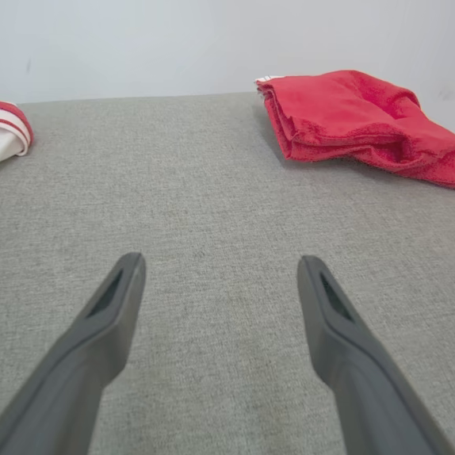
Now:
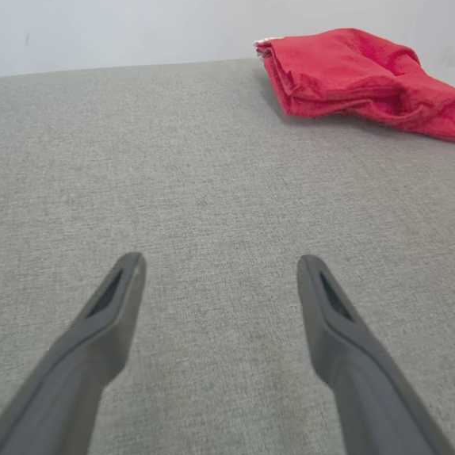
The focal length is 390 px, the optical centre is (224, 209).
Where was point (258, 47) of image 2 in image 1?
[259, 87]
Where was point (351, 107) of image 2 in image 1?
[352, 153]
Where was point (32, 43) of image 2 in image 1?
[32, 69]
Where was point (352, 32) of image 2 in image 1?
[353, 74]
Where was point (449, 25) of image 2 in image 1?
[446, 61]
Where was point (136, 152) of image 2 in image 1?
[133, 196]
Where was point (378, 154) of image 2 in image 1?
[379, 202]
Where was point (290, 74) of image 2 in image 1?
[291, 120]
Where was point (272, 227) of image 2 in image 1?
[271, 283]
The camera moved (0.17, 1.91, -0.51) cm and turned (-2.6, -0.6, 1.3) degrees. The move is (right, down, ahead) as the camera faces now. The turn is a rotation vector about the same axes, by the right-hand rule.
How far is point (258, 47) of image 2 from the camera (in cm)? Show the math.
In image 1: (259, 87)
Lens distortion: small
Corrected for the turn = (259, 87) rotated by (2.6, 0.6, -1.3) degrees = (261, 66)
Parallax in y = 66 - 47 = 19 px
Pixels from centre = 66 - 209 = -143 px
Depth = (focal length * move down - pixels from centre * move ahead) / parallax = (390 * 1.91 - (-143) * (-0.51)) / 19 = (744.9 - 72.93) / 19 = 671.97 / 19 = 35.4 cm
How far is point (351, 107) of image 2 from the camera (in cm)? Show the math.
In image 1: (352, 153)
Lens distortion: small
Corrected for the turn = (352, 153) rotated by (2.6, 0.6, -1.3) degrees = (356, 132)
Parallax in y = 132 - 107 = 25 px
Pixels from centre = 132 - 209 = -77 px
Depth = (focal length * move down - pixels from centre * move ahead) / parallax = (390 * 1.91 - (-77) * (-0.51)) / 25 = (744.9 - 39.27) / 25 = 705.63 / 25 = 28.2 cm
